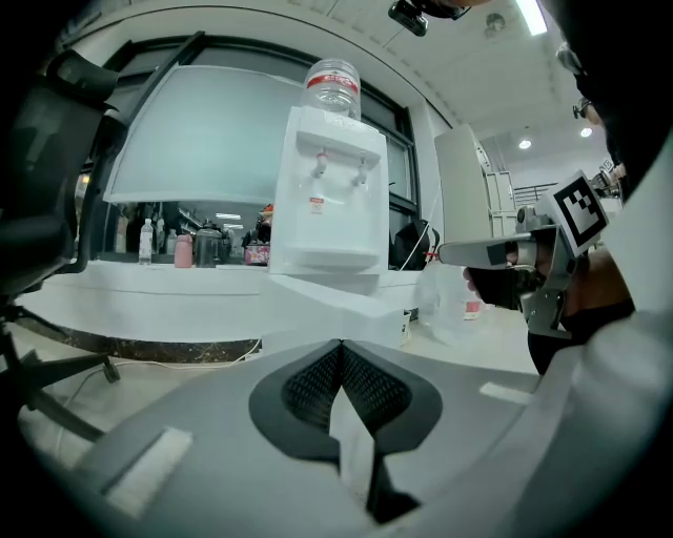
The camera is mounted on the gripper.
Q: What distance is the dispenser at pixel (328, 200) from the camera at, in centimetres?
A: Roughly 37.7 centimetres.
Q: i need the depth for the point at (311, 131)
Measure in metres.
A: Roughly 0.316 metres.
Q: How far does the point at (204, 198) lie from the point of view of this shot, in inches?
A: Roughly 27.7 inches.
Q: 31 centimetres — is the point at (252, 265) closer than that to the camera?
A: No.
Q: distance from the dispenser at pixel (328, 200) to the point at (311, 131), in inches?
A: Roughly 7.1 inches.
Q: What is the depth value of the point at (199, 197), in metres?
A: Roughly 0.687 metres.
